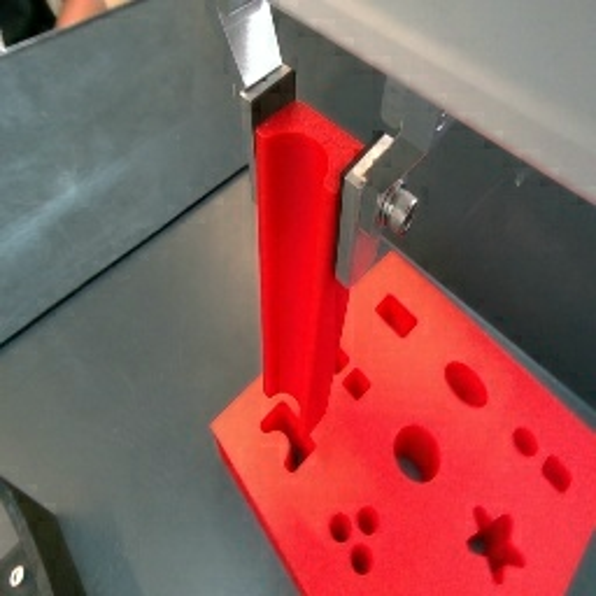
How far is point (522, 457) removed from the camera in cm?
27.7

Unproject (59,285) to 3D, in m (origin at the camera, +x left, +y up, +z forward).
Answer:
(0.270, 0.011, 0.420)

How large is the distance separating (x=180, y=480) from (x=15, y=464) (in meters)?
0.156

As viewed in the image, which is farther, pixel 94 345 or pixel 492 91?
pixel 94 345

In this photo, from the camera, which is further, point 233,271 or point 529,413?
point 233,271

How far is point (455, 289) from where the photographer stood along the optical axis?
41.0cm

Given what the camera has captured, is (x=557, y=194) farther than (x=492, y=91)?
Yes

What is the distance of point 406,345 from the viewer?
1.071 ft

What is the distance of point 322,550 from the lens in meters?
0.248

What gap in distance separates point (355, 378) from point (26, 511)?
10.30 inches

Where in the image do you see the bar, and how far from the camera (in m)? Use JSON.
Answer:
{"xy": [299, 280], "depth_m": 0.156}

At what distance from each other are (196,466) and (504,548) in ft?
0.811

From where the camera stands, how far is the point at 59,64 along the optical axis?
428 millimetres

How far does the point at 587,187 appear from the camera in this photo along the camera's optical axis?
2.54 inches

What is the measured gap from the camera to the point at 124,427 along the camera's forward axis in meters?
0.346

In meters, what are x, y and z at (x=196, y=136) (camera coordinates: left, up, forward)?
(0.132, 0.169, 0.504)

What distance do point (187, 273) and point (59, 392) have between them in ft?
0.534

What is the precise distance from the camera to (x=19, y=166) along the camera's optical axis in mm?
409
